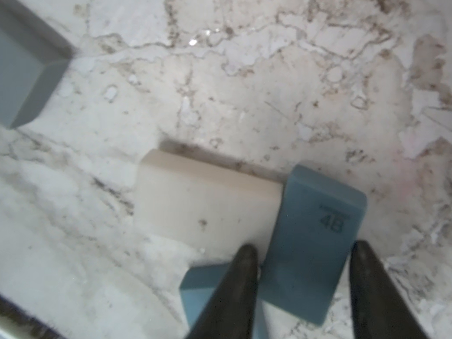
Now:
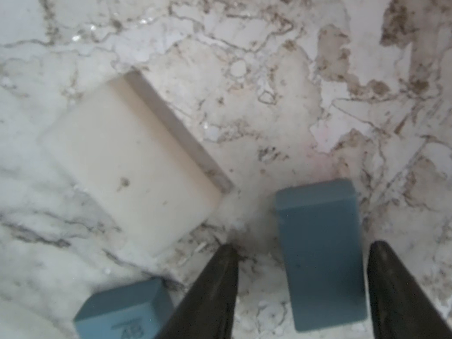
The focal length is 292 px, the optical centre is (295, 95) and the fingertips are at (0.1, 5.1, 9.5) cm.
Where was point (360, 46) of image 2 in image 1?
out of view
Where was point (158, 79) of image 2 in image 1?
[261, 82]
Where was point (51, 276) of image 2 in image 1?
[154, 250]
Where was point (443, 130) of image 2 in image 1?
out of view
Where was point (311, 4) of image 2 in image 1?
[410, 14]
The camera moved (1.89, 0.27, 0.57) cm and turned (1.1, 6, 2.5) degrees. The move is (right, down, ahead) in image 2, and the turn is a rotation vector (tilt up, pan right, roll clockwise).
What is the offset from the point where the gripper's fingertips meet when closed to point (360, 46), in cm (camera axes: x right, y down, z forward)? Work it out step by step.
Same point in image 1: out of view, so can't triangulate
Estimated depth: about 8.6 cm
Right of the camera = (x - centre x) * depth / focal length = (360 - 295) * 8.6 / 292 = 1.9 cm
Down from the camera = (y - centre y) * depth / focal length = (46 - 95) * 8.6 / 292 = -1.4 cm
Offset = (right, down, depth) - fingertips = (1.9, -1.4, 8.6) - (0.1, 5.1, 9.5) = (1.8, -6.5, -0.9) cm
Would the fingertips close on that exact spot? no
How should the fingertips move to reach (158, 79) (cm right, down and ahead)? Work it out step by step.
Same point in image 1: (261, 82)
Lens distortion: small
Corrected for the turn = (261, 82) rotated by (-1.1, -6, -2.5) degrees = (229, 90)
Parallax in x = 229 - 158 = 71 px
Pixels from centre = 229 - 295 = -66 px
Depth = (focal length * move right - pixels from centre * move ahead) / parallax = (292 * 1.89 - (-66) * 0.57) / 71 = (551.88 - (-37.62)) / 71 = 589.5 / 71 = 8.3 cm
Right of the camera = (x - centre x) * depth / focal length = (158 - 295) * 8.3 / 292 = -3.9 cm
Down from the camera = (y - centre y) * depth / focal length = (79 - 95) * 8.3 / 292 = -0.5 cm
Offset = (right, down, depth) - fingertips = (-3.9, -0.5, 8.3) - (0.1, 5.1, 9.5) = (-4.0, -5.6, -1.2) cm
Would the fingertips close on that exact spot? no
